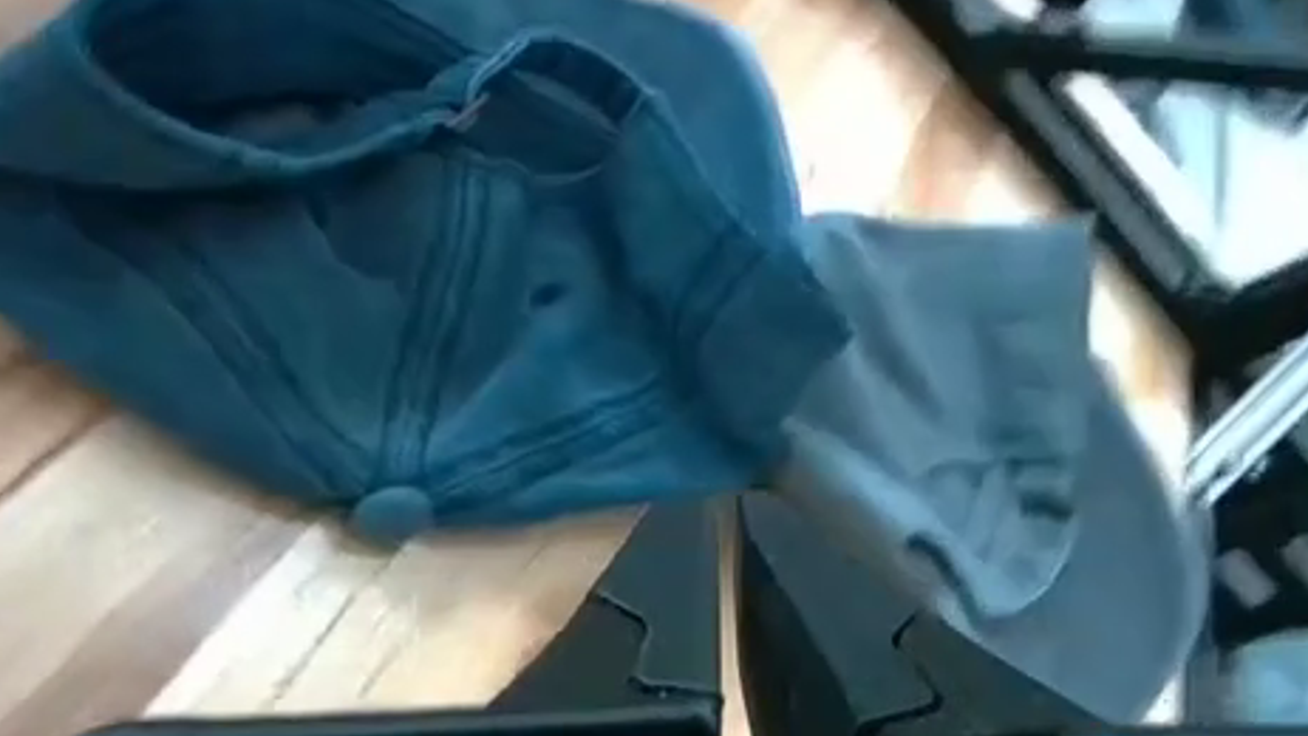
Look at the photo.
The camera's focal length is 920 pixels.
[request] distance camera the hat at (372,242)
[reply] 22.0 cm, roughly.
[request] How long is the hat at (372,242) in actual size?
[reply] Best guess, 18.8 cm.
